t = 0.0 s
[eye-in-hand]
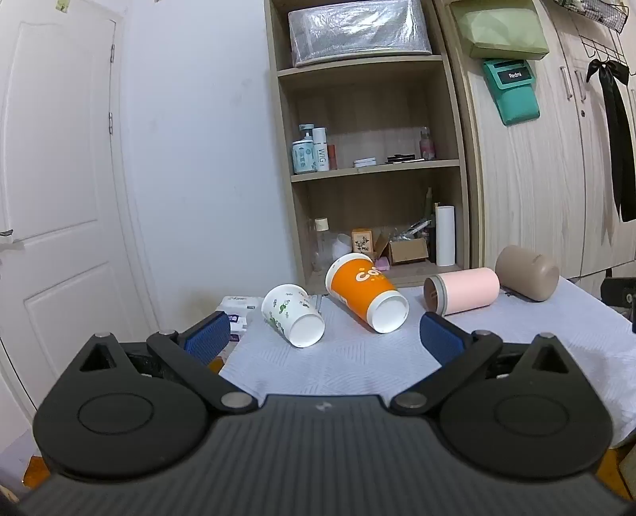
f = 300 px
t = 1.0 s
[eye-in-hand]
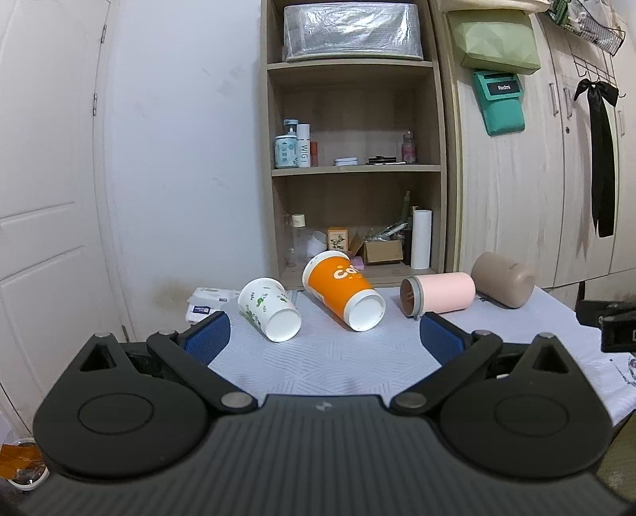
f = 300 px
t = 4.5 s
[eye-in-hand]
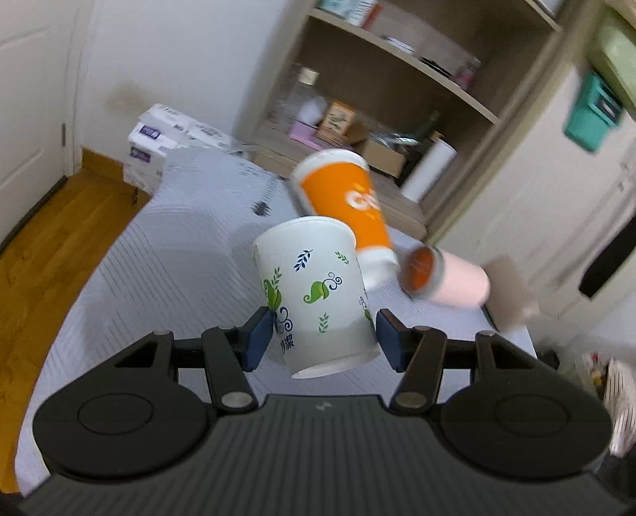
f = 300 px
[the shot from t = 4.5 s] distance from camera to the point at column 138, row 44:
74 cm.
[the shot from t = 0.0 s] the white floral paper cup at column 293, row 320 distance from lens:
37 cm.
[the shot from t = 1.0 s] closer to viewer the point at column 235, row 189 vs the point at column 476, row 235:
The point at column 476, row 235.
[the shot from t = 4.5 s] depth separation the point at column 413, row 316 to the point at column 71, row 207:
61 cm.
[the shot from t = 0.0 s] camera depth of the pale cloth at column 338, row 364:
34 cm.
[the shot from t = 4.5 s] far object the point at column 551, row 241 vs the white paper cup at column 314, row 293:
The point at column 551, row 241.
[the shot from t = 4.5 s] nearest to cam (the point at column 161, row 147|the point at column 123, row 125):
The point at column 161, row 147.
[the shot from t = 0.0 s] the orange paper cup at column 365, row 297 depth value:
40 cm.
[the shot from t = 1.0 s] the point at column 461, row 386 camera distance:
6 cm.
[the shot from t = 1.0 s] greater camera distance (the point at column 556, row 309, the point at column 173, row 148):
The point at column 173, row 148.
